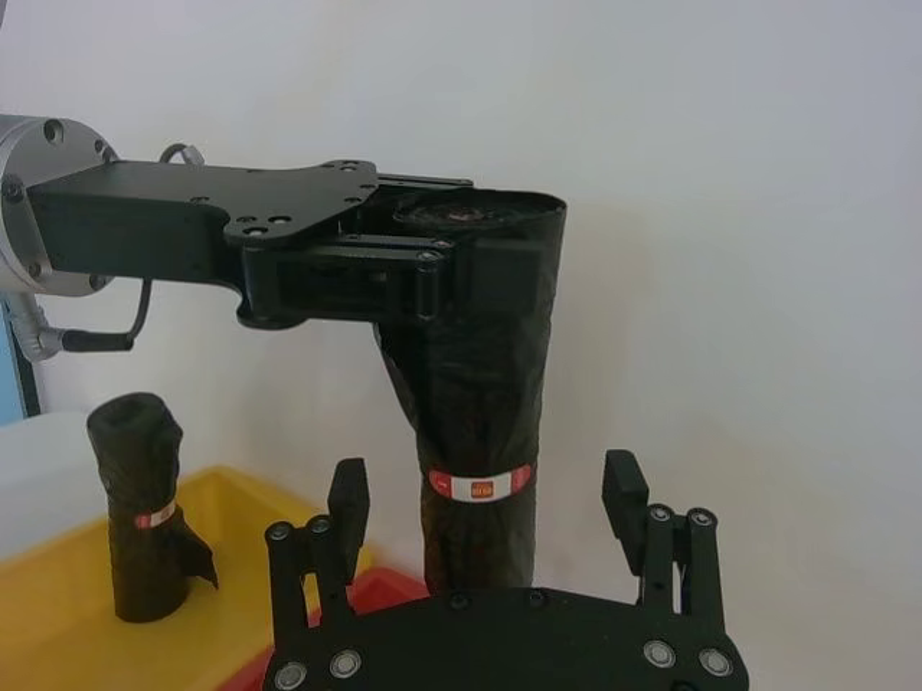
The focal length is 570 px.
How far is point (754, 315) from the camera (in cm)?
21.6
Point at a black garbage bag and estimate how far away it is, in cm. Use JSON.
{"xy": [466, 370], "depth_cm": 16.6}
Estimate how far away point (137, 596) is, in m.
0.387
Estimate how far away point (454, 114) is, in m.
0.274
